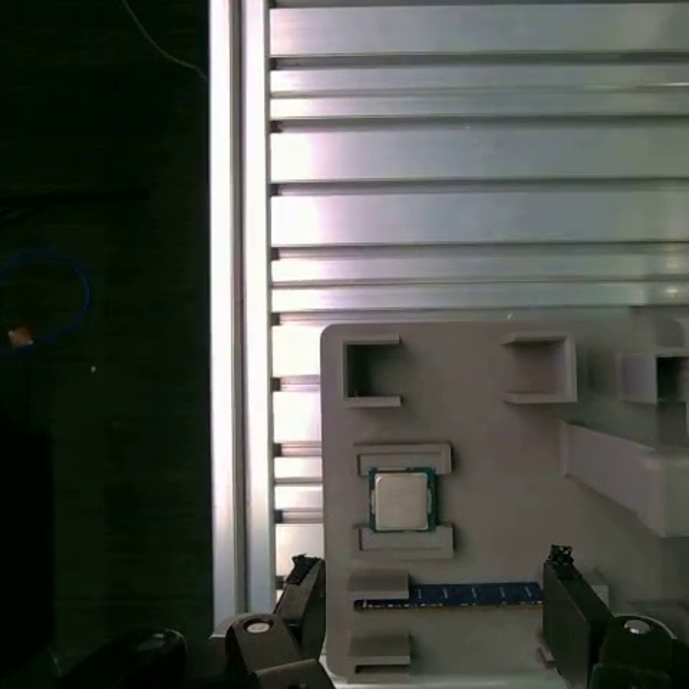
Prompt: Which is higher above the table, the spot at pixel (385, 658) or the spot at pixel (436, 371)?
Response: the spot at pixel (385, 658)

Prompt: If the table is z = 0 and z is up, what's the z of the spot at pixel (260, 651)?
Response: 248 mm

